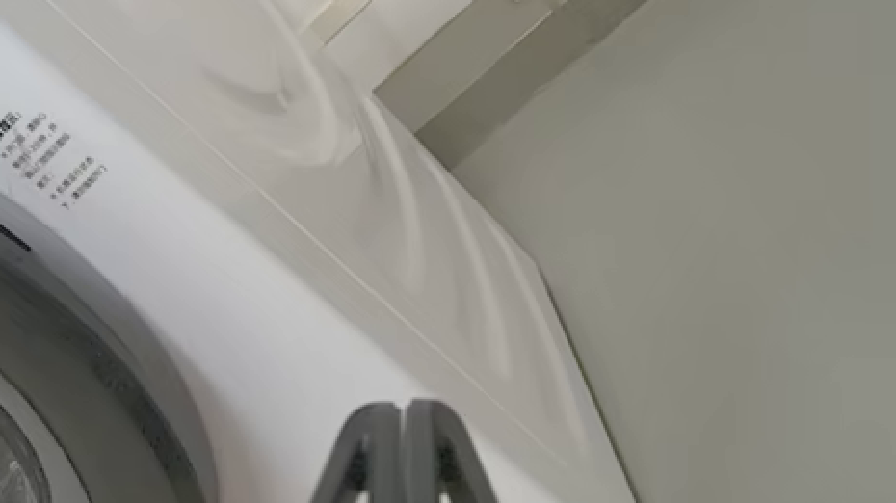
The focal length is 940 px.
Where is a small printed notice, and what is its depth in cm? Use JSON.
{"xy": [33, 139], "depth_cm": 41.0}
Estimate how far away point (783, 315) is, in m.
0.685
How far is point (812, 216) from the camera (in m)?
0.728
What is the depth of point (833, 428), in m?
0.596
